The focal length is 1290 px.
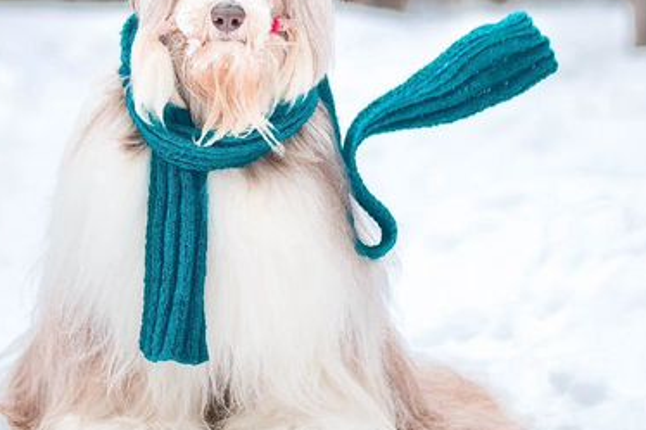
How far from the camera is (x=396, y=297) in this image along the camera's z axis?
5.46 metres

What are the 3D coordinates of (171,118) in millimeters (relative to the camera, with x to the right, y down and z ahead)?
(-395, -253, 3347)

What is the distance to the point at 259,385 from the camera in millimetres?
3473

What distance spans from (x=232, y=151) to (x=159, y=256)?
0.33 metres

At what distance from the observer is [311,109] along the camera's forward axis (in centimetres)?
340

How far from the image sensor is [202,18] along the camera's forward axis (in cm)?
312

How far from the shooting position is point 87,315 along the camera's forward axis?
347cm

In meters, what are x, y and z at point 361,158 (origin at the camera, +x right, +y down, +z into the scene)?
(0.23, -0.34, 7.65)

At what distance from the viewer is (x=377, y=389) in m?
3.60

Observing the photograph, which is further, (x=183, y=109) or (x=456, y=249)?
(x=456, y=249)

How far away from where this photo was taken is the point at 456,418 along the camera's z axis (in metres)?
3.88

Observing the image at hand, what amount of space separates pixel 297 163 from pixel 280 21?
39 centimetres

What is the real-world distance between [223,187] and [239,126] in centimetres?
19

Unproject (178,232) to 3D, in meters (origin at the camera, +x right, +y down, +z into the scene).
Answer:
(-0.37, 0.04, 3.31)

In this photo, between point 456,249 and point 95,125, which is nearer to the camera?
point 95,125

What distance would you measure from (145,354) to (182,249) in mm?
290

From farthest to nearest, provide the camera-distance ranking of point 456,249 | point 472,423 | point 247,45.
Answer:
point 456,249
point 472,423
point 247,45

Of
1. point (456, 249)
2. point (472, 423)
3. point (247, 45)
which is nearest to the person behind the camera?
point (247, 45)

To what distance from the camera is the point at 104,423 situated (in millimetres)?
3416

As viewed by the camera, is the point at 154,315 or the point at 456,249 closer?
the point at 154,315

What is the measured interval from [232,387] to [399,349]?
57 cm

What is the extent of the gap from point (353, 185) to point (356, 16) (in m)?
10.3

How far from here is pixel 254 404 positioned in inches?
138
